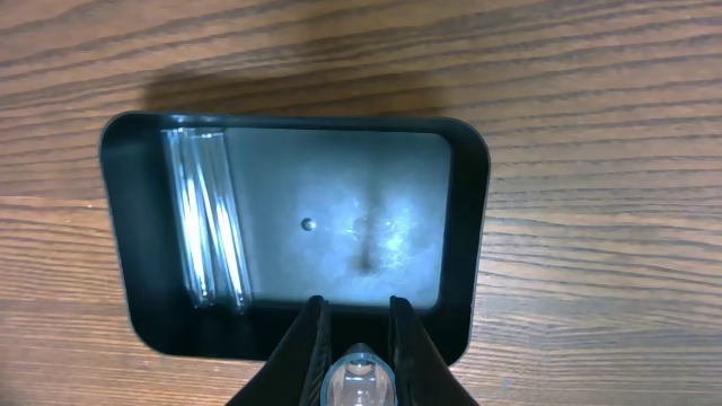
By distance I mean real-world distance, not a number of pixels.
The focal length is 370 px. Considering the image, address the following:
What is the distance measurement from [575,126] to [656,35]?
5.6cm

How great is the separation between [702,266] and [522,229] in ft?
0.356

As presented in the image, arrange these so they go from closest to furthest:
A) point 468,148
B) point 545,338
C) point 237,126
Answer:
point 468,148, point 237,126, point 545,338

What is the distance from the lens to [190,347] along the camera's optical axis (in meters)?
0.204

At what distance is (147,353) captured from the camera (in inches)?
10.10

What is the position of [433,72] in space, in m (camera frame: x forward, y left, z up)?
(0.197, -0.040, 0.071)

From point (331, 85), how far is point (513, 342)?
194mm

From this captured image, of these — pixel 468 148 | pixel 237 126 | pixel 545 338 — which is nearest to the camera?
pixel 468 148

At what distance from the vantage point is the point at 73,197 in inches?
9.05

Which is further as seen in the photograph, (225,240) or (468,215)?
(225,240)

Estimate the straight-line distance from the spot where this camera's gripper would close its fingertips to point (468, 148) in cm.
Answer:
12.1

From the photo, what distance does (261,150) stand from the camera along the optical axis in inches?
8.31

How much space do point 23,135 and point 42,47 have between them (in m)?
0.055

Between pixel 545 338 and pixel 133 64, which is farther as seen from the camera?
pixel 545 338

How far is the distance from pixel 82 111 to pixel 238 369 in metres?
0.191

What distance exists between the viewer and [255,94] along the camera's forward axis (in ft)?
0.669

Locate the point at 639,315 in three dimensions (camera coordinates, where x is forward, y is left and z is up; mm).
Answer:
(227, -173, -67)

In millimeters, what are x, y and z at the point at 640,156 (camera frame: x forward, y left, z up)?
(202, -155, 28)

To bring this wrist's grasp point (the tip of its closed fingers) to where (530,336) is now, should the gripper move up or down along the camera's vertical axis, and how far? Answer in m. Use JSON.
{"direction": "down", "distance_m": 0.052}

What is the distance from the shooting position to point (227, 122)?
0.204m

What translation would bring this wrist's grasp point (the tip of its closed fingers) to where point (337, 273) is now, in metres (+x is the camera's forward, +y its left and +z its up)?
(0.128, 0.013, -0.011)

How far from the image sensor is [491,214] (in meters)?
0.215

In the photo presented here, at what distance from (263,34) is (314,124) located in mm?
54

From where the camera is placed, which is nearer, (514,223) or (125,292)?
(125,292)

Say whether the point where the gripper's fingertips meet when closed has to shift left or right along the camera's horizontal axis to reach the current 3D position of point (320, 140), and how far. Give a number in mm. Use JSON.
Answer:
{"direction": "left", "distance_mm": 22}

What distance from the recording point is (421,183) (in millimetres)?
210

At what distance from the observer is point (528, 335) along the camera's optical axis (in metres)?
0.234
